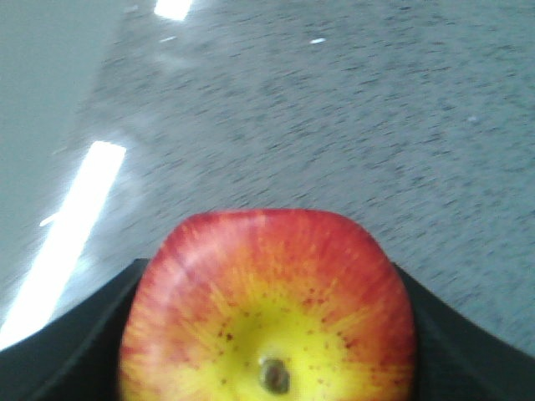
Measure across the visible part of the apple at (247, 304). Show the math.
Actual size ~ 5.7 cm
Endpoints: (132, 304), (410, 304)
Apparent size = 410 - 132 = 278 px
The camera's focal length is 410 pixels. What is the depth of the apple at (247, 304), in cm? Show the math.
Depth = focal length * actual size / apparent size = 410 * 5.7 / 278 = 8.4 cm
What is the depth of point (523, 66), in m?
0.274
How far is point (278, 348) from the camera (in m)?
0.081
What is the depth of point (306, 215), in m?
0.091
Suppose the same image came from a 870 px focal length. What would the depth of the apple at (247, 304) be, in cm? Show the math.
Depth = focal length * actual size / apparent size = 870 * 5.7 / 278 = 17.8 cm
